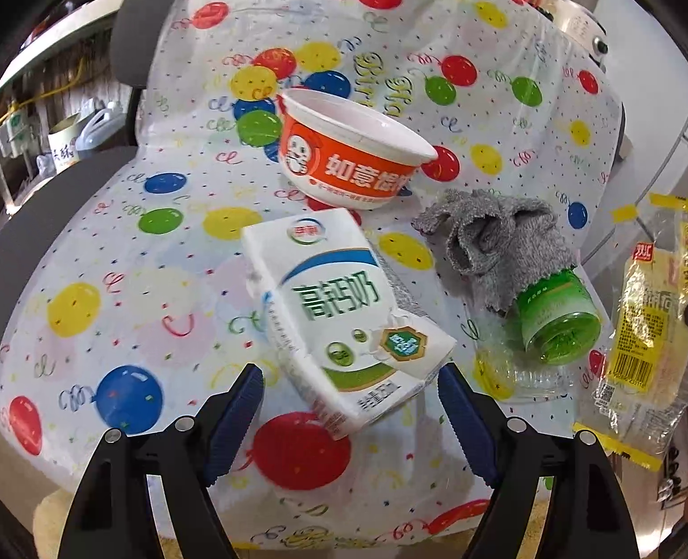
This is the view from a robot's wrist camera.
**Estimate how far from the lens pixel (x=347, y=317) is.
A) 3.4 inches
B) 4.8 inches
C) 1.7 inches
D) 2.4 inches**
B

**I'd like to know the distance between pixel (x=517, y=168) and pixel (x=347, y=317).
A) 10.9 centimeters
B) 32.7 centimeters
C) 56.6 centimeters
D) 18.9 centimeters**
B

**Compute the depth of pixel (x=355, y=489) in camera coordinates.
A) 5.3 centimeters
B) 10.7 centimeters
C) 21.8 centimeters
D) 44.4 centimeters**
B

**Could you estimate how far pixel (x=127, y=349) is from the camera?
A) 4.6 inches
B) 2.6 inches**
A

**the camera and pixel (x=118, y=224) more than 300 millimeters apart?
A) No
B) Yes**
A

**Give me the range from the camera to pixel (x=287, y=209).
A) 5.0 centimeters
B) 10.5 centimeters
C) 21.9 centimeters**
C

